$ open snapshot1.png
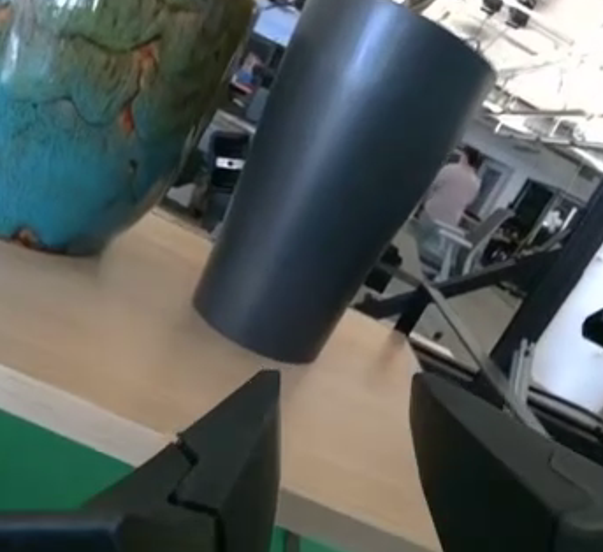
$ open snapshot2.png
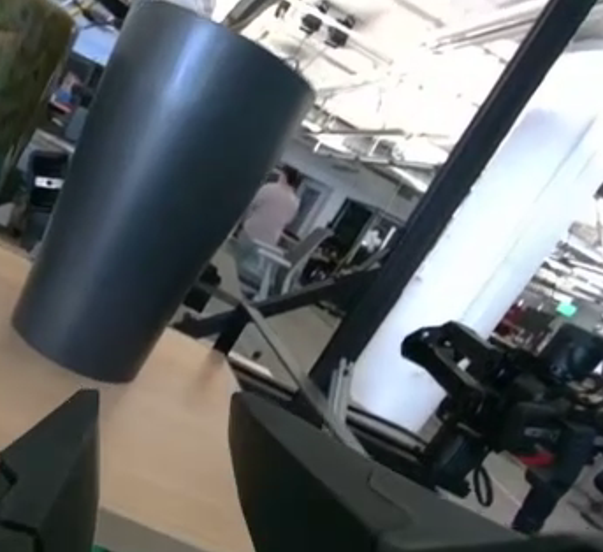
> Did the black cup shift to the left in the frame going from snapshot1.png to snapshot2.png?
Yes.
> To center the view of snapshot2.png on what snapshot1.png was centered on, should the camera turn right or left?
Left.
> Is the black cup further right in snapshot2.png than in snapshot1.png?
No.
